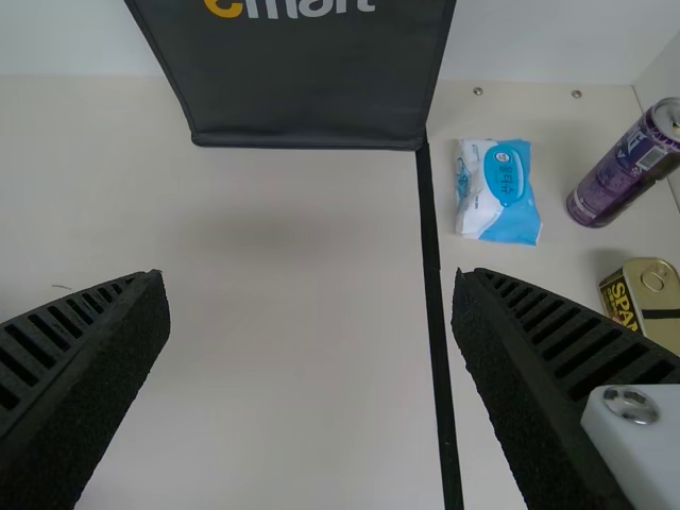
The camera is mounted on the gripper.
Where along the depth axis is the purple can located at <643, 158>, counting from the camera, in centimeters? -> Around 38.9 centimeters.
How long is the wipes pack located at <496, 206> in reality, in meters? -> Around 0.116 meters.
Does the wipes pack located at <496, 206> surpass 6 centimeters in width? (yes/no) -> Yes.
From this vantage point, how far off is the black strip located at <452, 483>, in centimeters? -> Around 38.2 centimeters.
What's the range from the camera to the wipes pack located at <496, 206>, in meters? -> Around 0.447 meters.
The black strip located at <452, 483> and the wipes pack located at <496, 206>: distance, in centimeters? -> Around 27.9 centimeters.
